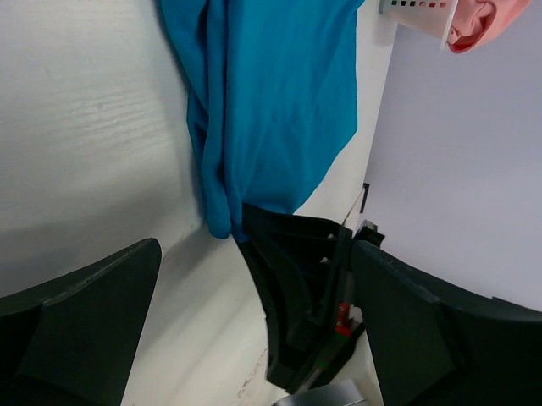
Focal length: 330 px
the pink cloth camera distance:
44.9 centimetres
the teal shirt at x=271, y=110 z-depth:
22.3 centimetres
